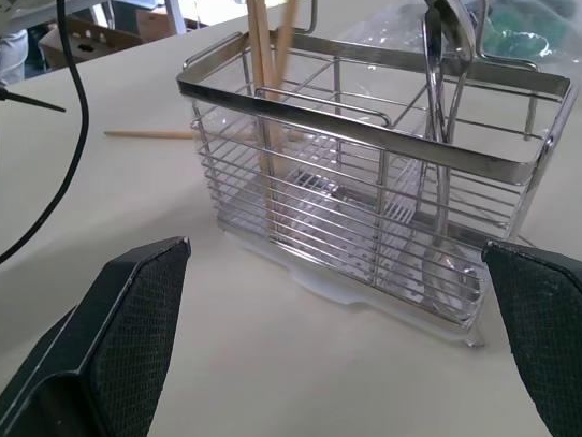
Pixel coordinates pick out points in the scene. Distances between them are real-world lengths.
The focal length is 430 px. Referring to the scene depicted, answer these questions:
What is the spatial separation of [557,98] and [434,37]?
0.068m

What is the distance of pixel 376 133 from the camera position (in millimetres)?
192

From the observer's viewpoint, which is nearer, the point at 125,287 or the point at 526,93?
the point at 125,287

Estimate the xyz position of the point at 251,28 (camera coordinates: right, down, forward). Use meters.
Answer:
(-0.027, -0.129, 0.287)

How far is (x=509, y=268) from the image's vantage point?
0.093 meters

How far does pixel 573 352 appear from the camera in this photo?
2.81 inches

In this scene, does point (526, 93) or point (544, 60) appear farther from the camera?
point (544, 60)

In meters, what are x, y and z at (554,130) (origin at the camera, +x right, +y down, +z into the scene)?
(0.107, -0.036, 0.177)

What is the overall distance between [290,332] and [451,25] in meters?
0.196

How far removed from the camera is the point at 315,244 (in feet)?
0.996

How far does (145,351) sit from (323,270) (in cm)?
23.0

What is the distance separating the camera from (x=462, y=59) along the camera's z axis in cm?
22.5

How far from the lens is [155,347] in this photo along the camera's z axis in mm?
77

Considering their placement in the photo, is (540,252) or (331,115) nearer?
(540,252)

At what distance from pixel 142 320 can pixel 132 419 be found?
16mm

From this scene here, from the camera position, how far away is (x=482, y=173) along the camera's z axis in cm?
18.1

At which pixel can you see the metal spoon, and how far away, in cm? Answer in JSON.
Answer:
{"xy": [437, 34], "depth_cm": 22.0}

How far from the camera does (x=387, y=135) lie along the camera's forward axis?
19.0 centimetres
